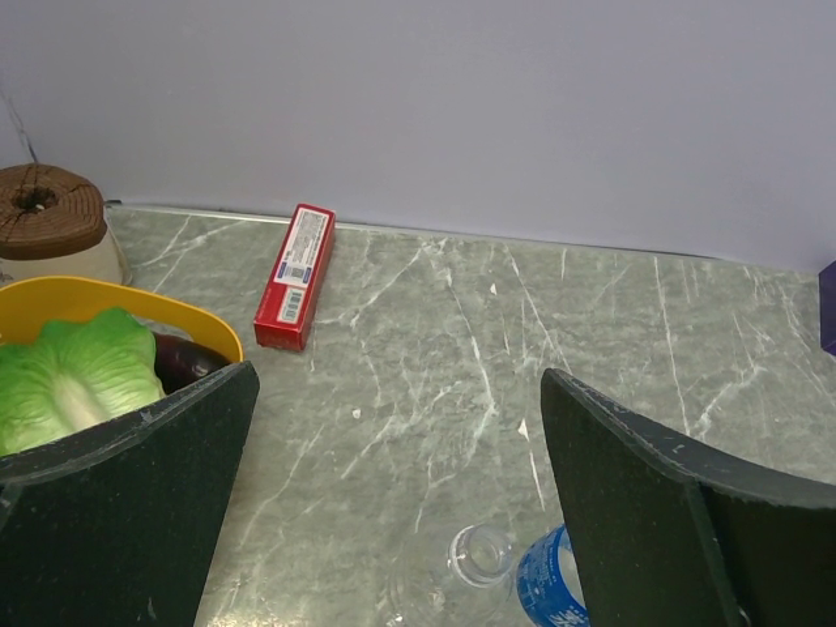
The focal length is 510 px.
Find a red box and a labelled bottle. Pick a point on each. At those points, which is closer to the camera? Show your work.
Red box: at (285, 312), depth ≈ 52.7 cm
Labelled bottle: at (550, 593), depth ≈ 31.8 cm
Depths: 31.8 < 52.7
Closer: labelled bottle
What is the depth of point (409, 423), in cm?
52.2
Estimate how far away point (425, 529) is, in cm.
46.0
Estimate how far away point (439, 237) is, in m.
0.70
